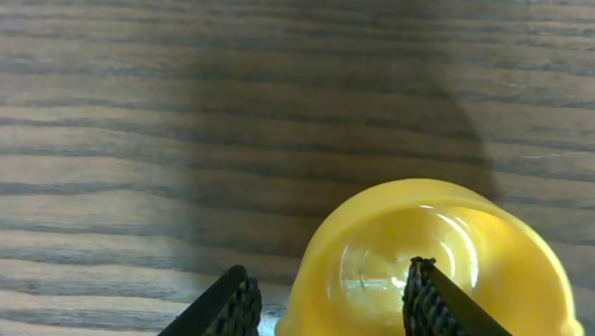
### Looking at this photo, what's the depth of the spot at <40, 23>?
0.120 m

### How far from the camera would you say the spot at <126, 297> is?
0.124 m

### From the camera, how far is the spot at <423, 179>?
0.109 m

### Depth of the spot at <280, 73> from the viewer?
0.114 m

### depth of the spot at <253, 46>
0.114 m

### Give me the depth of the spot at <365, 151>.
0.114 m

